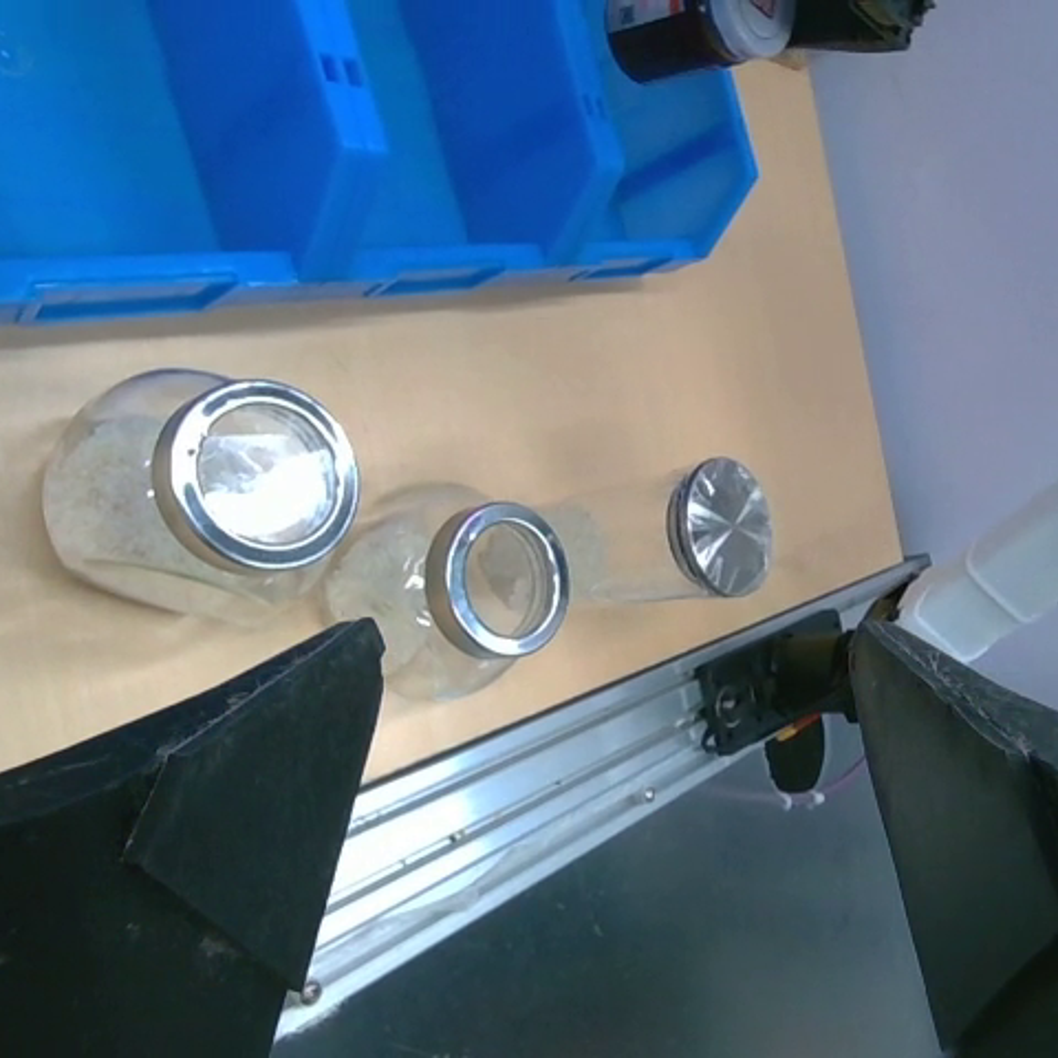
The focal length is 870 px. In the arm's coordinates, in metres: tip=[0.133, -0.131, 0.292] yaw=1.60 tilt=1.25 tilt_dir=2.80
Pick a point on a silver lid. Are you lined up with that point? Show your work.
Silver lid: at (719, 512)
Going straight down, the gripper lands at: (98, 678)
Gap right in the picture ≈ 0.215 m
Gap up in the picture ≈ 0.081 m
Picture right, in the arm's axes = (cos(yaw), sin(yaw)) = (cos(1.60), sin(1.60)) = (-0.029, 1.000)
Picture up, in the arm's axes = (-sin(yaw), cos(yaw)) = (-1.000, -0.029)
Move = gap right * picture right + gap up * picture up = 0.215 * (-0.029, 1.000) + 0.081 * (-1.000, -0.029) = (-0.087, 0.213) m
Goal = tip + move = (0.133, -0.131) + (-0.087, 0.213) = (0.046, 0.082) m
Distance to move = sqrt((-0.087)^2 + 0.213^2) = 0.230 m
Lined up (within 0.02 m)? 0.230 >= 0.02, so no
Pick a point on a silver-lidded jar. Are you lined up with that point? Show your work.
Silver-lidded jar: at (199, 494)
Going straight down, the gripper lands at: (98, 678)
Gap right in the picture ≈ -0.004 m
Gap up in the picture ≈ 0.057 m
Picture right, in the arm's axes = (cos(yaw), sin(yaw)) = (cos(1.60), sin(1.60)) = (-0.029, 1.000)
Picture up, in the arm's axes = (-sin(yaw), cos(yaw)) = (-1.000, -0.029)
Move = gap right * picture right + gap up * picture up = -0.004 * (-0.029, 1.000) + 0.057 * (-1.000, -0.029) = (-0.057, -0.006) m
Goal = tip + move = (0.133, -0.131) + (-0.057, -0.006) = (0.076, -0.137) m
Distance to move = sqrt((-0.057)^2 + (-0.006)^2) = 0.057 m
Lined up (within 0.02 m)? 0.057 >= 0.02, so no
